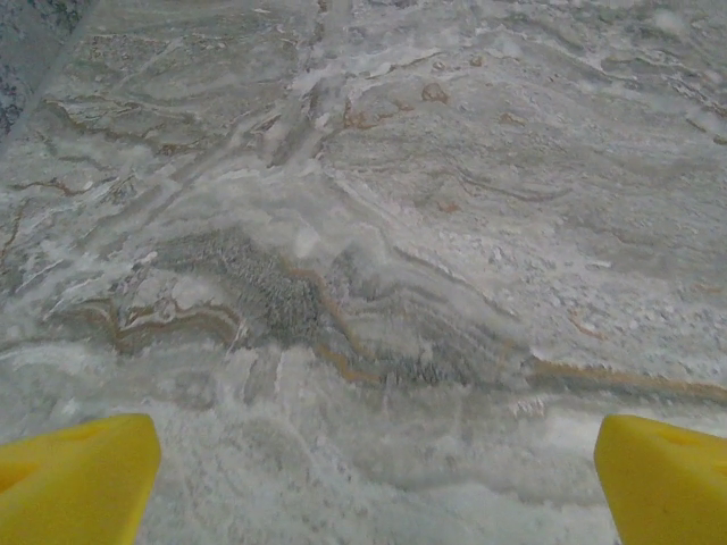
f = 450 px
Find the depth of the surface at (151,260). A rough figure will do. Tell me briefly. Roughly 20 centimetres from the viewpoint.
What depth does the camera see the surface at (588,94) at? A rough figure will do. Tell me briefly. Estimated at 22 centimetres.
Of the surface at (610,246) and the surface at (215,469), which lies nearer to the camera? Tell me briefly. Looks like the surface at (215,469).
